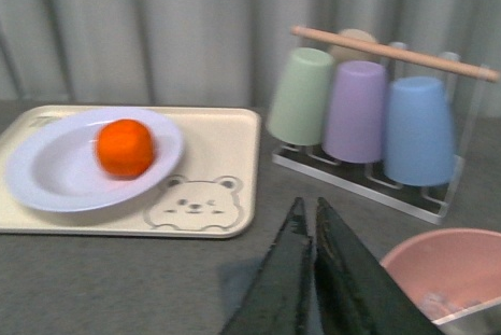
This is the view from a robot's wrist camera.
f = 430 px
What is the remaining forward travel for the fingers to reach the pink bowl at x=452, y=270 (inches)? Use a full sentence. For the fingertips to be even with the pink bowl at x=452, y=270, the arm must advance 7.1 inches.
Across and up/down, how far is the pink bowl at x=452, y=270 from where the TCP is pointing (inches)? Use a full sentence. The planar move that aligns the end effector with the pink bowl at x=452, y=270 is 6.2 inches to the right and 9.5 inches down.
